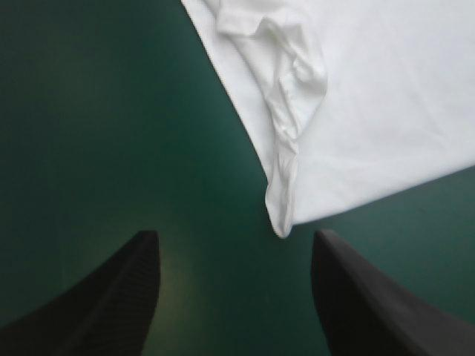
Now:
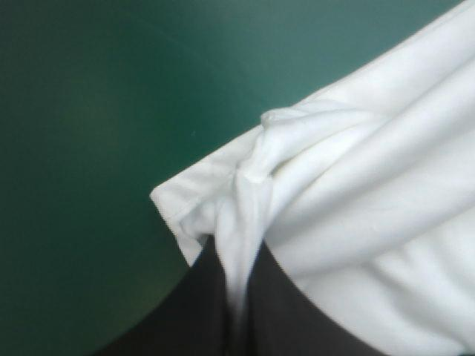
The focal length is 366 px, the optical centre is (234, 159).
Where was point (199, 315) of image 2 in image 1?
on the gripper
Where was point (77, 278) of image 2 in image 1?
[133, 81]
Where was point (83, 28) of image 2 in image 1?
out of view
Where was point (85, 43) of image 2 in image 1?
out of view
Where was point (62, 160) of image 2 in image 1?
[121, 20]
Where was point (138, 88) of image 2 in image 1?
out of view
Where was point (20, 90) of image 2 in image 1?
out of view
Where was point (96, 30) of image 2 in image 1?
out of view
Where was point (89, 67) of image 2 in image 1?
out of view
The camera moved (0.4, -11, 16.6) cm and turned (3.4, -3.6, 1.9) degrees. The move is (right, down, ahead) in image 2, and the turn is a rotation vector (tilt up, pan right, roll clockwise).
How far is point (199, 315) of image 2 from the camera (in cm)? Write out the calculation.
Same point in image 1: it moves with the camera, so can't triangulate
Depth ≈ 7.1 cm
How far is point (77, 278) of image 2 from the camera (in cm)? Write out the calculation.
Same point in image 1: (133, 81)
Lens distortion: small
Corrected for the turn = (133, 81) rotated by (-3.4, 3.6, -1.9) degrees = (156, 107)
Parallax in y = 107 − 278 = -171 px
Pixels from centre = 107 − 159 = -52 px
Depth = (focal length × move down − pixels from centre × move ahead) / parallax = (366 × (-11) − (-52) × 16.6) / (-171) = (-4026 − (-863.2)) / (-171) = -3162.8 / (-171) = 18.5 cm
